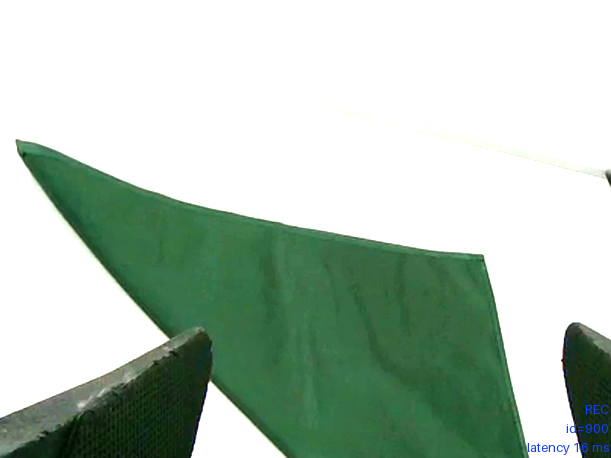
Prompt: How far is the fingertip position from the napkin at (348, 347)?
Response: approx. 401 mm

